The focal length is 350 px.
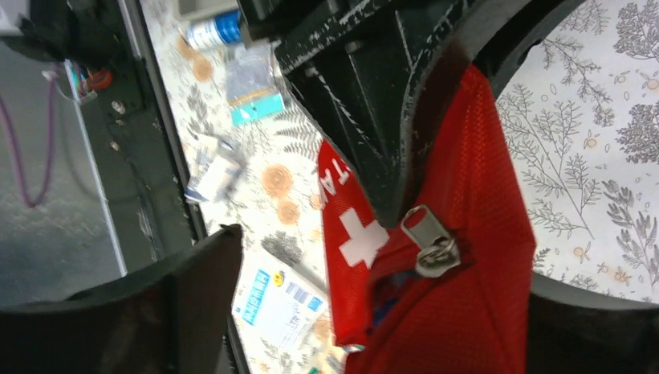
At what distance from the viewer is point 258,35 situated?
0.374 feet

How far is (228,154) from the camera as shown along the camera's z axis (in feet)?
1.441

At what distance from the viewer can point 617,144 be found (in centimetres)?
32.6

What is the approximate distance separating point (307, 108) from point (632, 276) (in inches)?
14.71

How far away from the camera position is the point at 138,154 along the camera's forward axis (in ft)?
1.561

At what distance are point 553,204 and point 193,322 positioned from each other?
0.359m

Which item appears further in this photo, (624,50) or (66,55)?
(66,55)

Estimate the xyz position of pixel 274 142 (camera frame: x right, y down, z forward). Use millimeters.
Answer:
(-66, -54, 423)

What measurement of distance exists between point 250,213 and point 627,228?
0.401 meters

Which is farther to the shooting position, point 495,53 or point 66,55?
point 66,55

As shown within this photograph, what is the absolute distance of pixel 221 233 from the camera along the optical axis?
12.9 centimetres

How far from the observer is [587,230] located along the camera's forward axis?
33.4 centimetres

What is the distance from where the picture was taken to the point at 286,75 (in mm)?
129

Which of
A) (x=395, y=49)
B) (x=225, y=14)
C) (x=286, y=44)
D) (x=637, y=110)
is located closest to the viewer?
(x=395, y=49)

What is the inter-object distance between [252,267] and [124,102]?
288mm

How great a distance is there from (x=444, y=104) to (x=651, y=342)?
0.069m

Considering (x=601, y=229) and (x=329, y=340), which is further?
(x=329, y=340)

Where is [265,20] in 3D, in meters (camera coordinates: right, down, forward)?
(-0.021, -0.053, 0.112)

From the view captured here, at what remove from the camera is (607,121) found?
0.328m

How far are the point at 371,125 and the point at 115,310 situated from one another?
9.0cm

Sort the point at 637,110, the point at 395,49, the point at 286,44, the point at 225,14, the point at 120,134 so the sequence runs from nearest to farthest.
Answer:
the point at 395,49, the point at 286,44, the point at 637,110, the point at 225,14, the point at 120,134

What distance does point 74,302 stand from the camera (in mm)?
70

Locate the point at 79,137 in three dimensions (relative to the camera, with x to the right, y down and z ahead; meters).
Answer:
(-0.362, -0.072, 0.505)
